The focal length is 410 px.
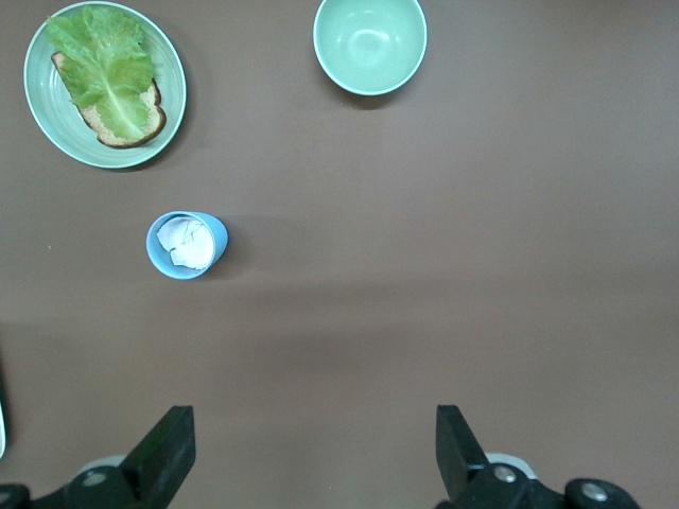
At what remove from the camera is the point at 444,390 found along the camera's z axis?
24.40 inches

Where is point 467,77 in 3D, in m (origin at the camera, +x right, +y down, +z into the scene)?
(0.166, -0.242, 0.546)

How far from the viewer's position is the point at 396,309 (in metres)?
0.597

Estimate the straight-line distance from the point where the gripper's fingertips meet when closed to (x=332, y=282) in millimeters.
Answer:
425

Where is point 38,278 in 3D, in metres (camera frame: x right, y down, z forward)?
(-0.431, 0.027, 0.578)

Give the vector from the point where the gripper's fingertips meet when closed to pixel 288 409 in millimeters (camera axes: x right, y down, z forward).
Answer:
(-72, 166, 455)

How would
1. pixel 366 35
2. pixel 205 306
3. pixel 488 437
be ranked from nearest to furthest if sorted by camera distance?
pixel 366 35 < pixel 205 306 < pixel 488 437

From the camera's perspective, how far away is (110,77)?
503 mm

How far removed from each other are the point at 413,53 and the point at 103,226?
0.474 meters

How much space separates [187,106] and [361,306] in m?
0.363

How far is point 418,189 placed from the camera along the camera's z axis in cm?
56.9

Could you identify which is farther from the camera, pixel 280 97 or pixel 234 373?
pixel 234 373

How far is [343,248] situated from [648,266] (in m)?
0.447

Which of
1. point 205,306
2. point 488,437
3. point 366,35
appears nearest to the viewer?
point 366,35

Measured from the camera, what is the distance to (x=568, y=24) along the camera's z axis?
21.15 inches

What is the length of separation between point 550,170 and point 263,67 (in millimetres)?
414

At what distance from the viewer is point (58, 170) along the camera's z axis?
554 mm

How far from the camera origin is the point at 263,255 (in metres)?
0.580

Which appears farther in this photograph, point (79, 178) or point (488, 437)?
point (488, 437)

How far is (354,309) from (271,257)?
0.141 meters

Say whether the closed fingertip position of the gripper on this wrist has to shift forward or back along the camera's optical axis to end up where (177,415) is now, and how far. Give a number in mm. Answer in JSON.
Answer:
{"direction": "back", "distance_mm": 25}

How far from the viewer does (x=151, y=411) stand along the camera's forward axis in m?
0.616

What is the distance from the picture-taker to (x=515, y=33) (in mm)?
538

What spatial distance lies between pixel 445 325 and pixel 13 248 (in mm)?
622

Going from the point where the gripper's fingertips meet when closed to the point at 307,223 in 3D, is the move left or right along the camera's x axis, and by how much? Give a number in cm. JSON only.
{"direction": "left", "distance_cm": 3.9}

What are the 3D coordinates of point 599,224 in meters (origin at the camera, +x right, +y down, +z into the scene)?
(0.367, -0.050, 0.582)
